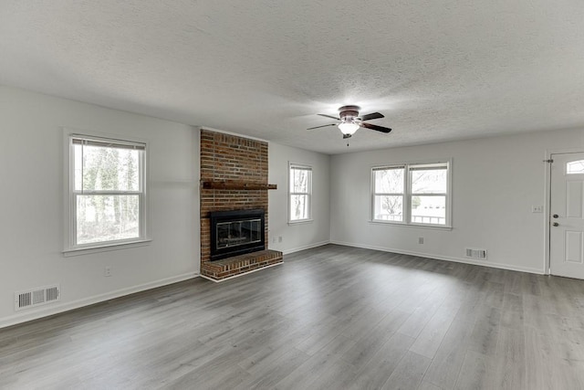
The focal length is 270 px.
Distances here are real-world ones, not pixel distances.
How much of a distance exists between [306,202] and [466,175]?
142 inches

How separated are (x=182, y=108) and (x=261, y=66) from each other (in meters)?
1.72

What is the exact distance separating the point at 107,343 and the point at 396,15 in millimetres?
3609

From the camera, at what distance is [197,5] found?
1.61 metres

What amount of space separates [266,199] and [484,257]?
179 inches

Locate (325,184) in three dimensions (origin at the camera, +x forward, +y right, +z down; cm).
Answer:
(750, 93, -28)

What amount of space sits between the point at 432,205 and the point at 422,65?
4375mm

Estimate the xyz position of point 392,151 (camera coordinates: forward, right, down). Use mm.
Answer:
(6445, 2425, -1053)

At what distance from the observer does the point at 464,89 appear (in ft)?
9.35

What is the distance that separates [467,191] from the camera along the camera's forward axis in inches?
217

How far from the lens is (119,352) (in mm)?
2412

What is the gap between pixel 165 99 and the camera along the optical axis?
10.6ft

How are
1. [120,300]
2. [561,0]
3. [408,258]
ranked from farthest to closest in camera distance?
[408,258]
[120,300]
[561,0]

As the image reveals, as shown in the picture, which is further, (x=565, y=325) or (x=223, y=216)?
(x=223, y=216)

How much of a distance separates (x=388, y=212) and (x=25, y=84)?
6.68m

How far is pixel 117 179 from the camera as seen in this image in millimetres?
3734

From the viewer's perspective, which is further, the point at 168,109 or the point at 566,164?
the point at 566,164

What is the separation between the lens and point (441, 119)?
399cm

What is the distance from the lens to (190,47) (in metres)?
2.09

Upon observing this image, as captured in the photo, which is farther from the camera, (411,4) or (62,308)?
(62,308)

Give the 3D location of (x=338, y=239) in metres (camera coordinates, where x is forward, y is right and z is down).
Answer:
(7.51, 1.32, 1.25)

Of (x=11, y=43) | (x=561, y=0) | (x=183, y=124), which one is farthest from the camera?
(x=183, y=124)

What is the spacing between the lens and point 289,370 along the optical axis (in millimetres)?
2182
